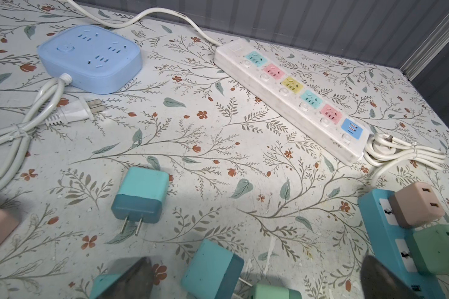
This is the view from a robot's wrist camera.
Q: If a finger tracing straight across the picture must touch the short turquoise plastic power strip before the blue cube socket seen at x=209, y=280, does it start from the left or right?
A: Right
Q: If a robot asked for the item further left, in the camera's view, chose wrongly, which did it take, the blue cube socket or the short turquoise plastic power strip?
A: The short turquoise plastic power strip
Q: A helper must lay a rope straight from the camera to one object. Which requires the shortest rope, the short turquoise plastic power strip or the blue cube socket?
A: The blue cube socket
